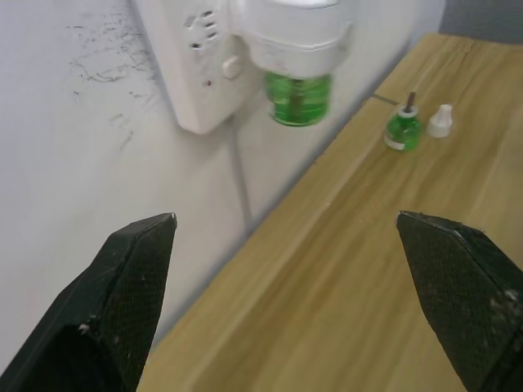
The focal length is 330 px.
[request] How much jaw opening does the loose white cap at column 441, row 122 require in cm? Answer in a sentence.
[reply] I'd put it at 2.6 cm.
[request] Distance of the green bottle at column 298, row 98 from the lens in cm? Tell me briefly.
[reply] About 20.2 cm.
[request] Say how far the green bottle at column 298, row 98 is from the loose white cap at column 441, row 122. Use cm. Tell me briefly.
[reply] Looks like 29.4 cm.
[request] Along its longest axis, how long is the loose white cap at column 441, row 122 in cm? Answer in a sentence.
[reply] I'd put the loose white cap at column 441, row 122 at 4.2 cm.
